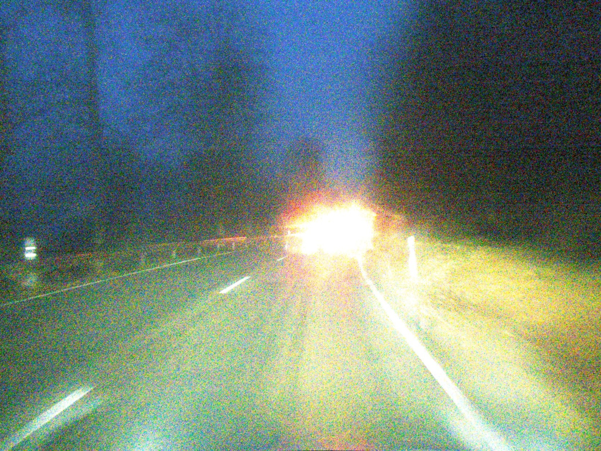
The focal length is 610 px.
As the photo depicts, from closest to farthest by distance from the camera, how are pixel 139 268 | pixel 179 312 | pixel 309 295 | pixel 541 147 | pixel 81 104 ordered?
1. pixel 179 312
2. pixel 309 295
3. pixel 541 147
4. pixel 139 268
5. pixel 81 104

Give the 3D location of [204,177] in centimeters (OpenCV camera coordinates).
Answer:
(-737, -353, 4671)

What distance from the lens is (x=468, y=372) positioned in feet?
21.6

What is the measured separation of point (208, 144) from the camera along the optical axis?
153 feet

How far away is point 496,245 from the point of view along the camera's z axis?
45.4ft

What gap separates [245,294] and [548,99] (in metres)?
12.5

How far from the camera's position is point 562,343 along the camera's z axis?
6833 millimetres

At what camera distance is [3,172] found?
20178mm

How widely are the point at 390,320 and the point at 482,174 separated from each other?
17994 millimetres

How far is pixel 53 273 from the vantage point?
14621mm

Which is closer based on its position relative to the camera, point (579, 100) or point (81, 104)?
point (579, 100)

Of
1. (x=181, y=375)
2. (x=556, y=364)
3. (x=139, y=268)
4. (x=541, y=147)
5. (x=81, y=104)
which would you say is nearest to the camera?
(x=556, y=364)

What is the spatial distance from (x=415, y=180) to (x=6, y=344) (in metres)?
41.5

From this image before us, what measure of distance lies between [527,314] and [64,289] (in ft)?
34.7

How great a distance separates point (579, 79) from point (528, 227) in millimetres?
5008

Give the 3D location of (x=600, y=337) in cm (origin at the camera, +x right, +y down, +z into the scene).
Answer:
(316, 112, 629)

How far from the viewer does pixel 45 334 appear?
829 cm

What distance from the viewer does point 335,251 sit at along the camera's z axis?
31153 mm

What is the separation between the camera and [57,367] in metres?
6.72

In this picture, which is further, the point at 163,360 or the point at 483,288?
the point at 483,288

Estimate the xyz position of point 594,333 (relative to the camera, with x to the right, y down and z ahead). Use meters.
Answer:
(3.26, 1.14, 6.62)

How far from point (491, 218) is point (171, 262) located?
1360 cm

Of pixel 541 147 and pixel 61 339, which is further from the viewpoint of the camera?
pixel 541 147
